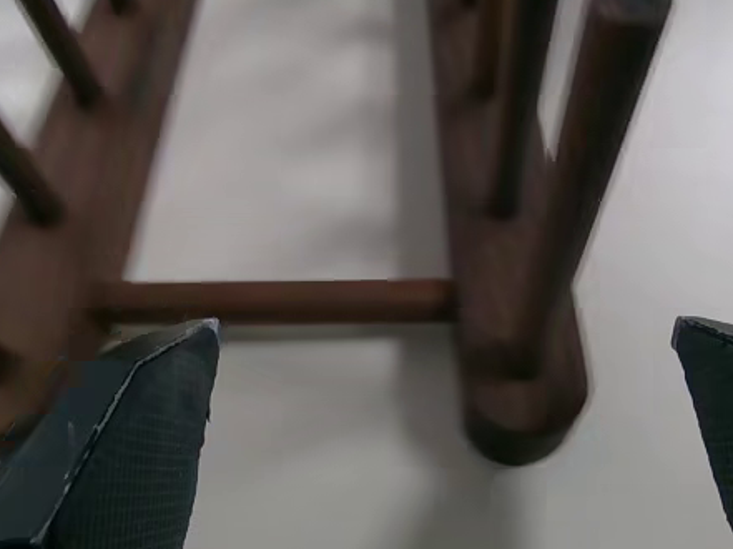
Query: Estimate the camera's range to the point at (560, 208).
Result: About 9.3 cm from the camera.
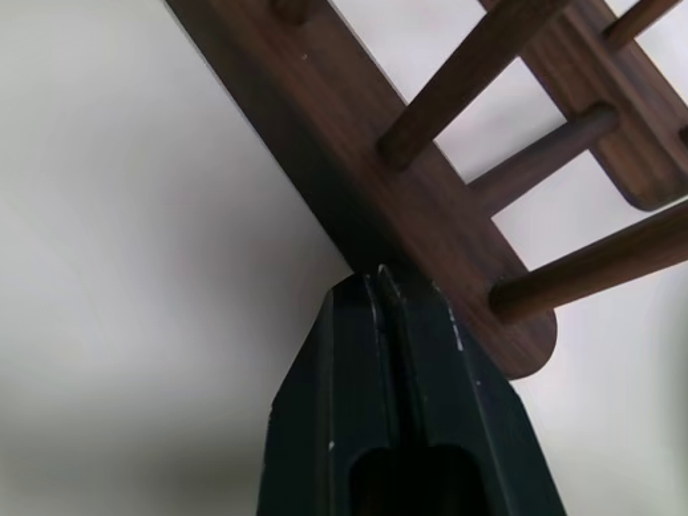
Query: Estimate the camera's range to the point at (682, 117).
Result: About 16.9 cm from the camera.
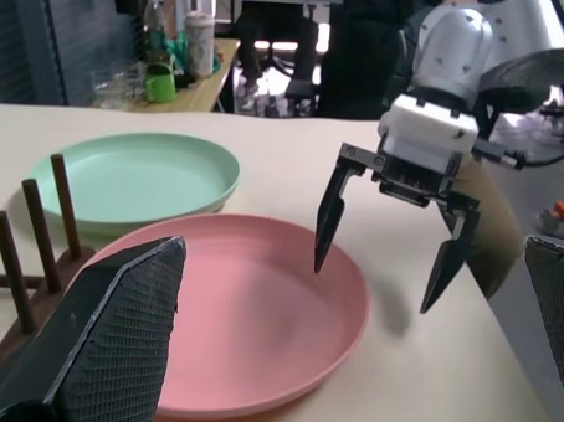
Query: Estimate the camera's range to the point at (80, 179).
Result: About 51.5 cm from the camera.
